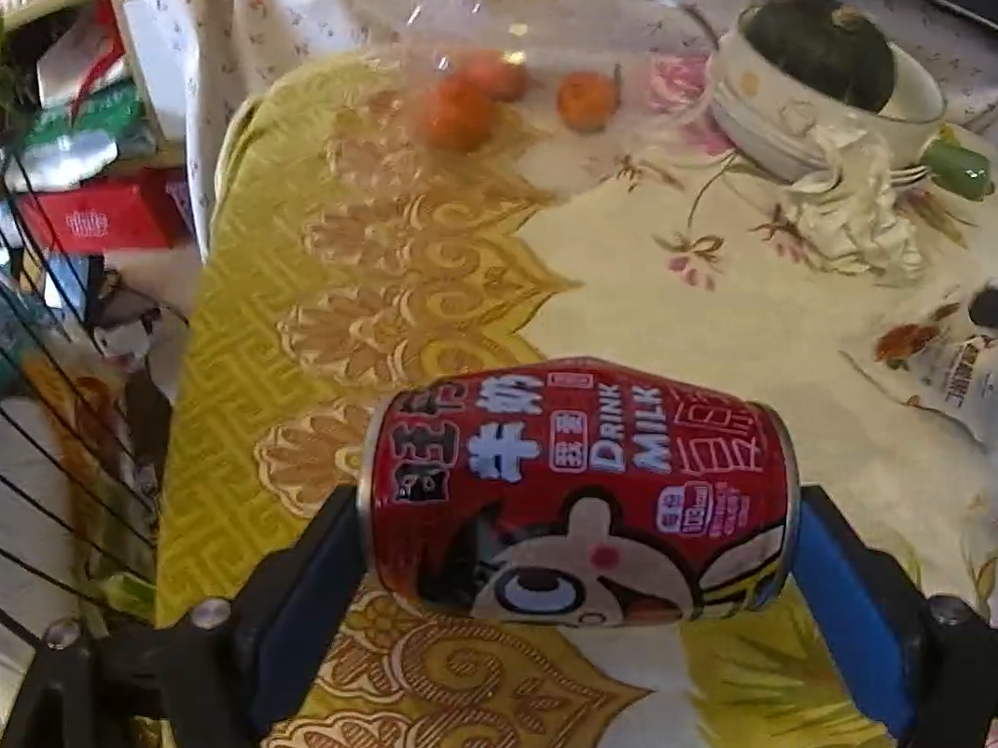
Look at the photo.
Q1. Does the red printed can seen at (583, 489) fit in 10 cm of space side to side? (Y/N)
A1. Y

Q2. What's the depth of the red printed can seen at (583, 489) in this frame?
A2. 10.2 cm

